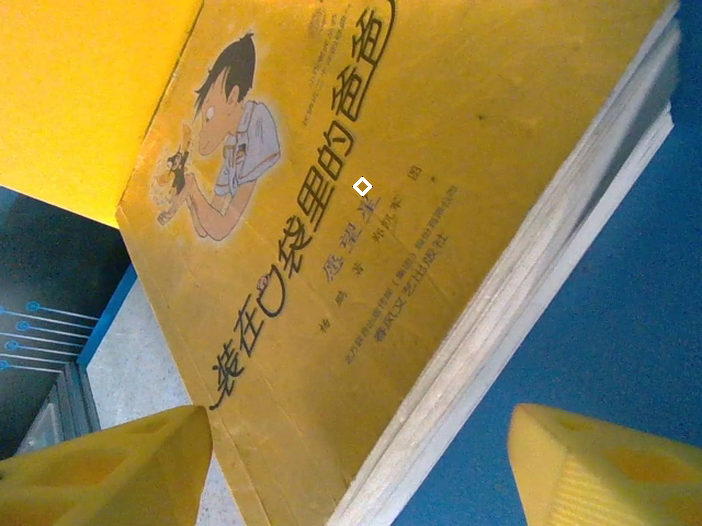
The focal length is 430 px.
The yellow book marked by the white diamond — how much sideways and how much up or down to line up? Go 0.1 cm right and 4.2 cm up.
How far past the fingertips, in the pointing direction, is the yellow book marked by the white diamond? Something like 4.0 cm.
